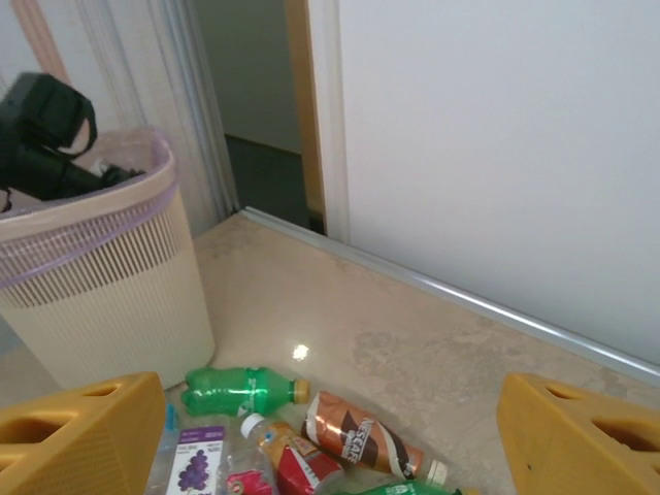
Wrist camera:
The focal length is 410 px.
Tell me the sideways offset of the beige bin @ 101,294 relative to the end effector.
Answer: 24.5cm left to line up with the beige bin.
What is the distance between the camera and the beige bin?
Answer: Close to 42.9cm.
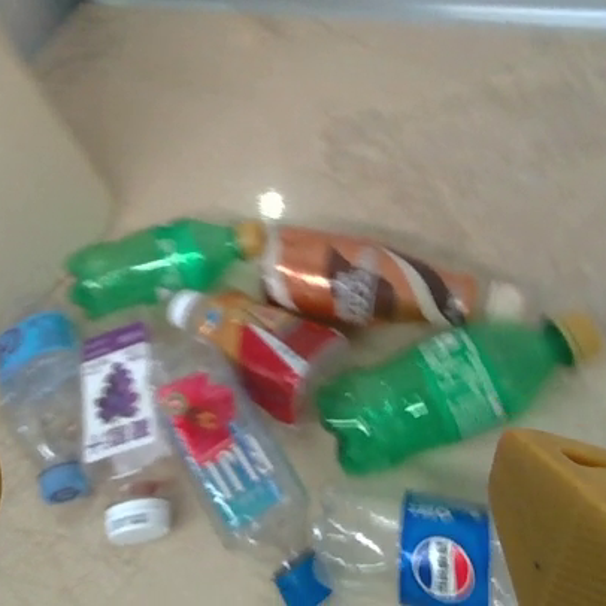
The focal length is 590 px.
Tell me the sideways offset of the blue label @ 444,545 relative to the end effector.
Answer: 9.6cm right to line up with the blue label @ 444,545.
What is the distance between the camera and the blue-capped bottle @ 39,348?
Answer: Close to 44.2cm.
